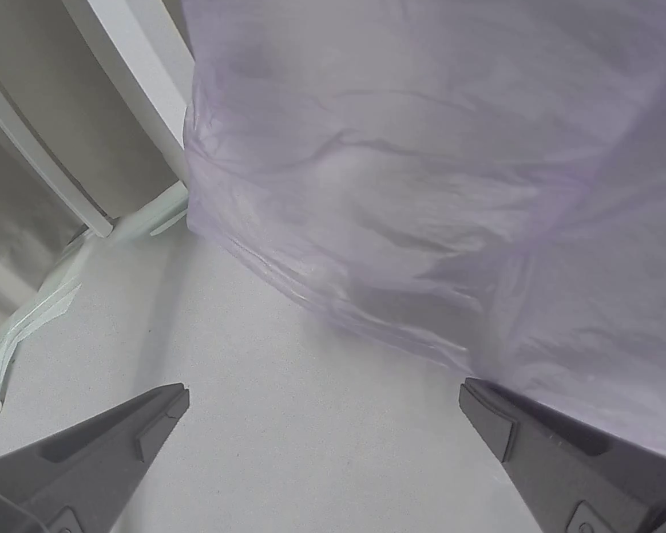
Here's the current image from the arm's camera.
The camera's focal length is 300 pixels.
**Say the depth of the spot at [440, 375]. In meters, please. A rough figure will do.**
Its depth is about 0.18 meters.

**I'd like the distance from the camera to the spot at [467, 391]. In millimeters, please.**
That's 91 millimeters.

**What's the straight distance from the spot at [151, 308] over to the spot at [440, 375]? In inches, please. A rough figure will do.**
Roughly 11 inches.

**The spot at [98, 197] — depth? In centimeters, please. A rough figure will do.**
The depth is 35 centimeters.

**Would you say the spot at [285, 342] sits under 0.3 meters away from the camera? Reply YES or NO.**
YES.

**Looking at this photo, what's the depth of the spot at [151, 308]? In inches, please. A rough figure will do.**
11 inches, roughly.

